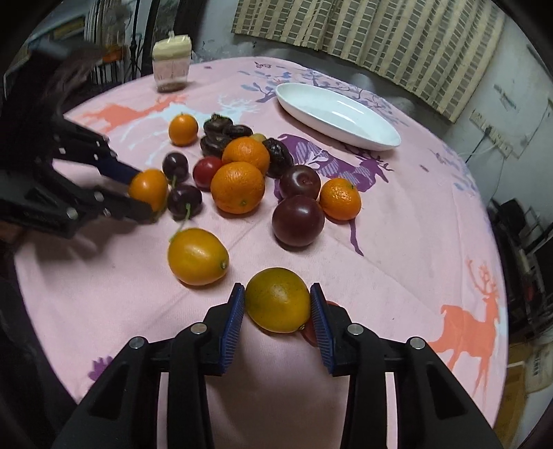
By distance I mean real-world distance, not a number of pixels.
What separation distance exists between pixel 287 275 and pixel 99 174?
0.764 feet

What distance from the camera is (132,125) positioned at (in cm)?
23.5

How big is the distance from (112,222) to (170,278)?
0.270ft

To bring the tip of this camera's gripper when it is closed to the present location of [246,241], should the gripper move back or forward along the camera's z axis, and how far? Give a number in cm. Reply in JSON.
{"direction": "forward", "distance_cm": 3.7}

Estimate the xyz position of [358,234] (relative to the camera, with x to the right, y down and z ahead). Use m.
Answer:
(0.079, -0.001, 0.199)

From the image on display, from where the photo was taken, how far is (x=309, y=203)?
156 mm

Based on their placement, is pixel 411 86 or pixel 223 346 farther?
pixel 411 86

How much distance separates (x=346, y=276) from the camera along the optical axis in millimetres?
168

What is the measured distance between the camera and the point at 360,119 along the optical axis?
1.299 ft

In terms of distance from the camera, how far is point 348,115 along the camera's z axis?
393mm

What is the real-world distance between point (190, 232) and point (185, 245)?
0.01 metres

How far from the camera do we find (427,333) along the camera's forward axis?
0.483 feet

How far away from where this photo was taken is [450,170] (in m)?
0.41

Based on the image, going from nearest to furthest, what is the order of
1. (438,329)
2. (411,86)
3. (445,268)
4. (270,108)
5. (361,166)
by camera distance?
(438,329) < (445,268) < (361,166) < (270,108) < (411,86)

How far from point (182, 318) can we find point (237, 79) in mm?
522

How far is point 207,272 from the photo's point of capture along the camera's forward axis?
0.12 meters

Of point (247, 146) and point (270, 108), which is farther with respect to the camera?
point (270, 108)

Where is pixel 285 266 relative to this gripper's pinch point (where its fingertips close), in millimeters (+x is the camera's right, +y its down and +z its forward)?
(5, -13, 33)

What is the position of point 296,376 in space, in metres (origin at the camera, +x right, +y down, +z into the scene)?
(0.012, 0.090, 0.114)

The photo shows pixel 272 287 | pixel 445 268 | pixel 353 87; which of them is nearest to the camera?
pixel 272 287

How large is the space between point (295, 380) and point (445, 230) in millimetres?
289

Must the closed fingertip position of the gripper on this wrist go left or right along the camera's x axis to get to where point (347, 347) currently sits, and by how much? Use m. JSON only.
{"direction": "right", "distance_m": 0.025}

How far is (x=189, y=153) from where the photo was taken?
217 millimetres

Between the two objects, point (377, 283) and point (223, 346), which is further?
point (377, 283)

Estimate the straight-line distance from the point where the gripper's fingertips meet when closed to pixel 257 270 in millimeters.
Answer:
32

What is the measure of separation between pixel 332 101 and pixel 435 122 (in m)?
0.89

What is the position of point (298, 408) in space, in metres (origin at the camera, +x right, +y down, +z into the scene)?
(0.013, 0.109, 0.101)
